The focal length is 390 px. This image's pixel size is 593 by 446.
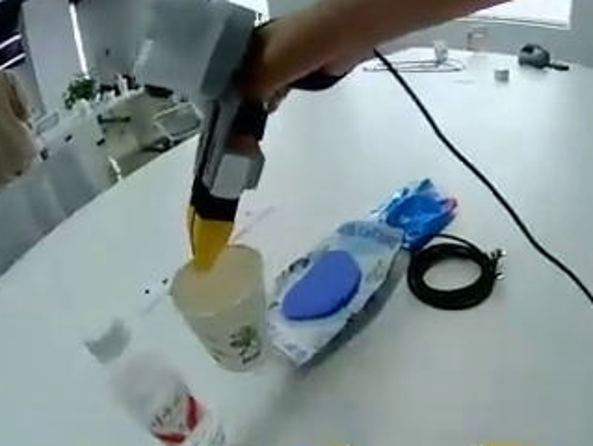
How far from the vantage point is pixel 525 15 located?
5.968 ft

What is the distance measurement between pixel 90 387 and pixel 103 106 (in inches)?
124.86

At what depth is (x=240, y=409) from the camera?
14.19 inches

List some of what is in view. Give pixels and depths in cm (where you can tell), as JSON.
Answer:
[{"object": "paper cup", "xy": [225, 309], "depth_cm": 26.0}, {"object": "clear plastic bottle", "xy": [158, 393]}, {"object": "blue packet", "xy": [342, 281], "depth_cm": 45.2}, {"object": "coiled black cable", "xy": [454, 272]}, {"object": "white table", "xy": [534, 151], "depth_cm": 67.7}]

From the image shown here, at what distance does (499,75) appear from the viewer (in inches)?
47.85

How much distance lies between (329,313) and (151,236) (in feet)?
1.438

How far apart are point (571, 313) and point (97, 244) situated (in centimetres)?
84.7

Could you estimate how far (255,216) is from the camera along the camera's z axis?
672 millimetres

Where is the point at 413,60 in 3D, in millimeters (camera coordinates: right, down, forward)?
(482, -755, 1623)

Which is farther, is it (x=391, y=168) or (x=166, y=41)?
(x=391, y=168)

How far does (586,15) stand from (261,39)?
90.13 inches

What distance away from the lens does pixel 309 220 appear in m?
0.623

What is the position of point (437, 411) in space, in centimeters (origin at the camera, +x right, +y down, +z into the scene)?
(11.9, 16.8, 30.1)

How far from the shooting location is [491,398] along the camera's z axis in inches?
11.57

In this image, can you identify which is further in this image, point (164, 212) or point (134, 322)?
point (164, 212)

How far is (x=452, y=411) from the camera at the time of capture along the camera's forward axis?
29.6 cm

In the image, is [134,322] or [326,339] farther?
[134,322]

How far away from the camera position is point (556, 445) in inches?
9.19
